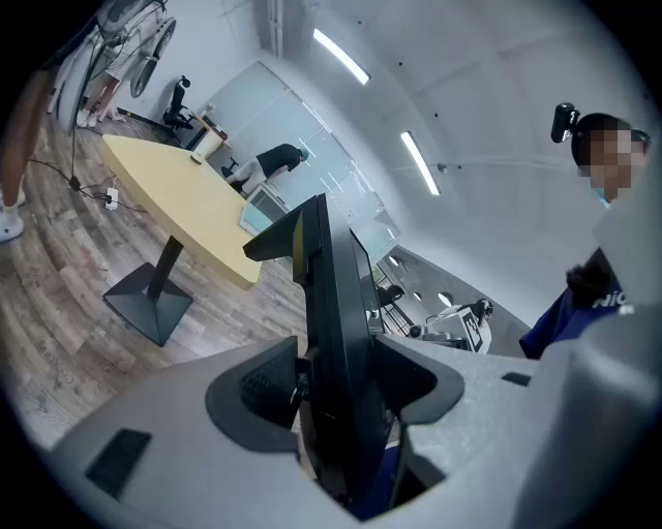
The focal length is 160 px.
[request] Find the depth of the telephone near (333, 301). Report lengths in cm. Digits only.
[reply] 9.7
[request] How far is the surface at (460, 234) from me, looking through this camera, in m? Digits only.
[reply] 2.976
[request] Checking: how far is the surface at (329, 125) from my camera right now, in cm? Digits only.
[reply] 262.1
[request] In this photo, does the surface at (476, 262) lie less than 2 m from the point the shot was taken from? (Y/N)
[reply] N
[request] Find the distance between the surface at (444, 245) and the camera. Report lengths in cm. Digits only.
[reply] 320.2
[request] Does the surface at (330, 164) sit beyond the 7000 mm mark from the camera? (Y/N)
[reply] N
